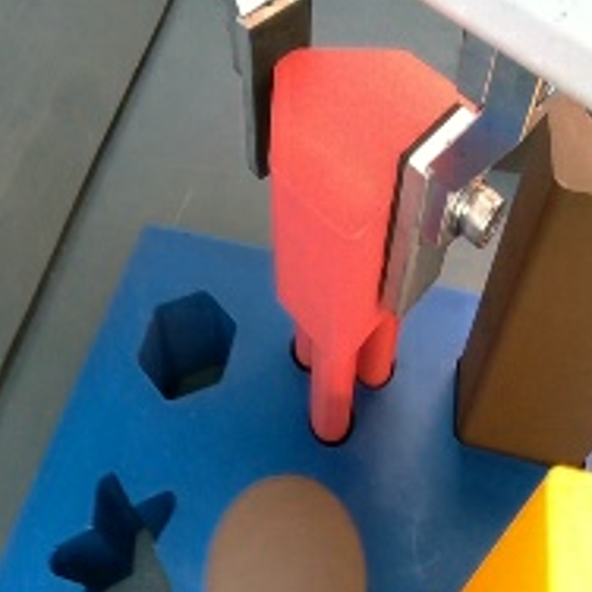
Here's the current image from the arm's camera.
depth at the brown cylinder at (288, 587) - 4.7 inches
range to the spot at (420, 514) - 7.1 inches
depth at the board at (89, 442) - 7.8 inches
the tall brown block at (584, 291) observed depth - 5.1 inches
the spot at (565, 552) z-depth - 2.9 inches
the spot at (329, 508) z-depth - 5.1 inches
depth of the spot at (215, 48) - 16.2 inches
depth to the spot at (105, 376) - 8.3 inches
